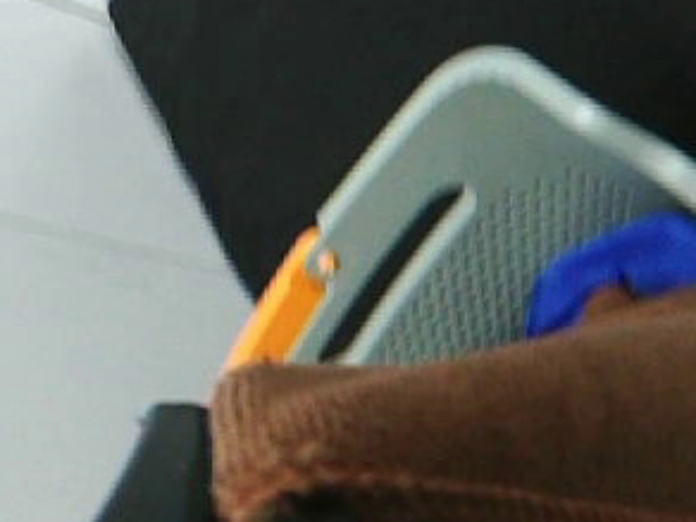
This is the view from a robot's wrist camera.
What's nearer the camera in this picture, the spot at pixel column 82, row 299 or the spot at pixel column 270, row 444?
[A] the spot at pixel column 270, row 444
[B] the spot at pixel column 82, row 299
A

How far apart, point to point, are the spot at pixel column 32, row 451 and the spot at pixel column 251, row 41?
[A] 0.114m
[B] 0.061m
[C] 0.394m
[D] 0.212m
C

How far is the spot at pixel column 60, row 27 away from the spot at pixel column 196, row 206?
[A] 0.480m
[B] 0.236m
B

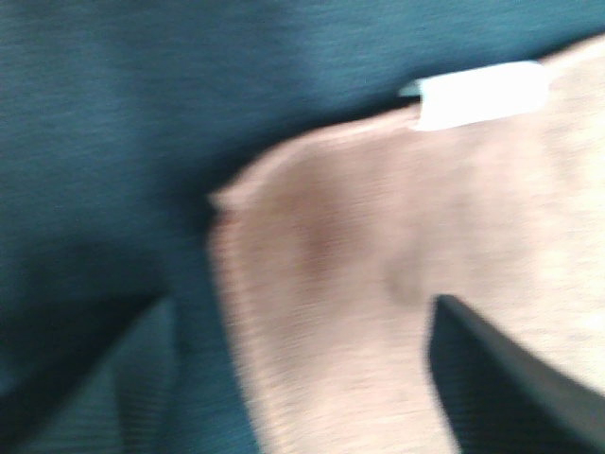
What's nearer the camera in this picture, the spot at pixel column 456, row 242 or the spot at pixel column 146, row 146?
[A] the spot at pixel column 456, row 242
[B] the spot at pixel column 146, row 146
B

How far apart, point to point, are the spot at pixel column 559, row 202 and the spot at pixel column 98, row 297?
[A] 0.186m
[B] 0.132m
B

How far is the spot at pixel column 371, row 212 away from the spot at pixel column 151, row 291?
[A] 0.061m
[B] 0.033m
A

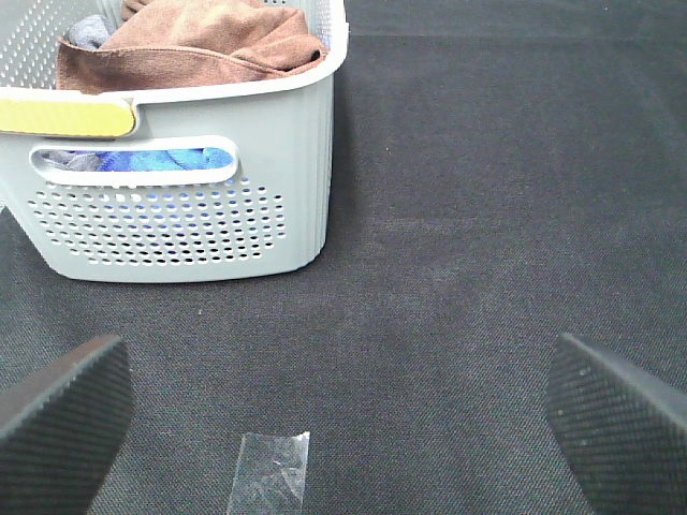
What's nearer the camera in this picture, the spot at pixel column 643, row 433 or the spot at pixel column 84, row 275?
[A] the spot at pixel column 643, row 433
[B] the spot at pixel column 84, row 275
A

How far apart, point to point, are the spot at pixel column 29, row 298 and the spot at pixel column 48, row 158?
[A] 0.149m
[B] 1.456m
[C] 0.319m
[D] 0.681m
A

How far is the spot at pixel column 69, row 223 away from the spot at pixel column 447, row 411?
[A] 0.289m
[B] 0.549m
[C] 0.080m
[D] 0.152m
A

